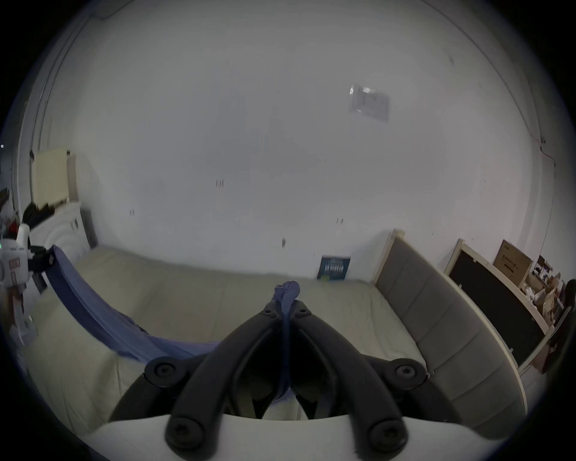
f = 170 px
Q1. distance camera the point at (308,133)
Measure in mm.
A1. 689 millimeters

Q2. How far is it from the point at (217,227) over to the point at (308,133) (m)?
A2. 0.662 meters

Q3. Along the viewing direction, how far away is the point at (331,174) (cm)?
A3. 77.1 centimeters

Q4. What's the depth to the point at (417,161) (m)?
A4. 0.724 meters

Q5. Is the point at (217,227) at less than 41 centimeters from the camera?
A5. no

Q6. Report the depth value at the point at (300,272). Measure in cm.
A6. 97.0 centimeters

